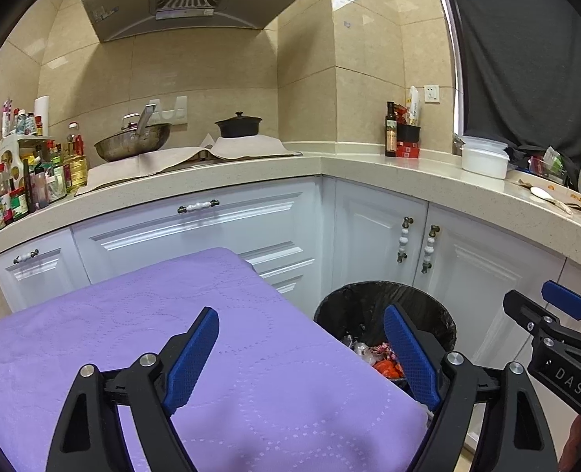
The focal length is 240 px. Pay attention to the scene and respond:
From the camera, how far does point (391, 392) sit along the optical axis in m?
0.199

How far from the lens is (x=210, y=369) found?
235mm

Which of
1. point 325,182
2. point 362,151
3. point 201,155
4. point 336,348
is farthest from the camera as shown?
point 362,151

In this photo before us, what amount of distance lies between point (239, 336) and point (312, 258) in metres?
0.639

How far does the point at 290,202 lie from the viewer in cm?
77.5

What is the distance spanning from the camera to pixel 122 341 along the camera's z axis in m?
0.260

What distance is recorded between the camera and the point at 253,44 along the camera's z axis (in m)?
0.984

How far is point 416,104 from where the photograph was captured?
0.852 m

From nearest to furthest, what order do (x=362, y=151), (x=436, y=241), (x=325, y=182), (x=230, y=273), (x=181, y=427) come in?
(x=181, y=427) → (x=230, y=273) → (x=436, y=241) → (x=325, y=182) → (x=362, y=151)

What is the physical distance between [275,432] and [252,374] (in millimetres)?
74

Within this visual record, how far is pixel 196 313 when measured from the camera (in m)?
0.326

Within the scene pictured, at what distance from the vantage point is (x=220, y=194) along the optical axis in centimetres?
64.9

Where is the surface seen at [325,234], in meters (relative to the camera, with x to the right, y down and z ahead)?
(0.127, -0.007, 0.870)

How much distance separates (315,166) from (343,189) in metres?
0.120

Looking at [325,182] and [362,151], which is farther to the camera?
[362,151]

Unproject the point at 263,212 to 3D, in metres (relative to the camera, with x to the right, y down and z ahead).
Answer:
(-0.084, -0.072, 0.740)

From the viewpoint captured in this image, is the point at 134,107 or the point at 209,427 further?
the point at 134,107

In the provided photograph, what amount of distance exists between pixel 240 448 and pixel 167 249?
22.97 inches

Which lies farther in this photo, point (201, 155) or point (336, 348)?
point (201, 155)

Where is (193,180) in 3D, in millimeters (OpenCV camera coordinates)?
(-255, -146, 587)

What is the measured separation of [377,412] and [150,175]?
0.688 metres

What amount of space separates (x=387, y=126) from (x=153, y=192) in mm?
855

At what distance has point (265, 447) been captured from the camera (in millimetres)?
152
